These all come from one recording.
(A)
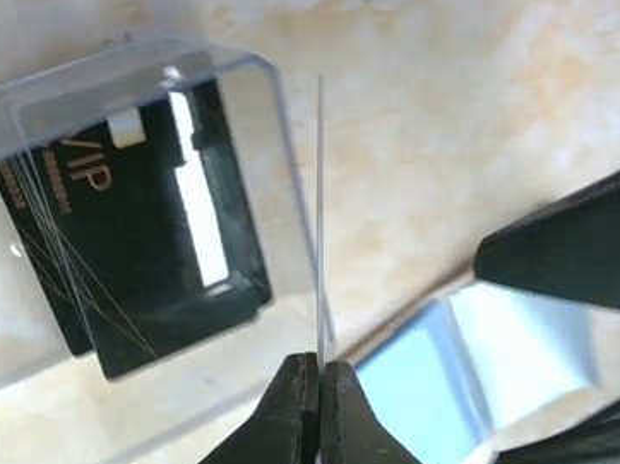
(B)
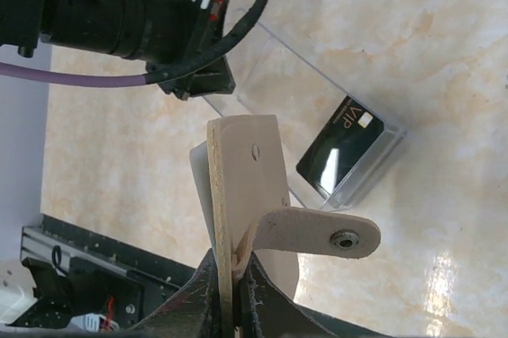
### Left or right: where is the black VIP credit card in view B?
right

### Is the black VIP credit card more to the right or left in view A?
left

